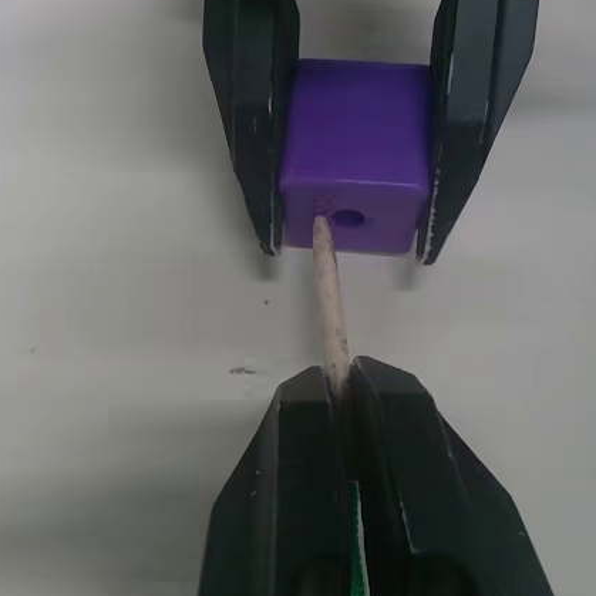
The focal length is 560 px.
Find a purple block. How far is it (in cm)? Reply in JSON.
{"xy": [354, 168], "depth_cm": 10.2}
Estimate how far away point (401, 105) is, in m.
0.110
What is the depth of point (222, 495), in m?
0.068
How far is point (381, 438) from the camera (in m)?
0.068
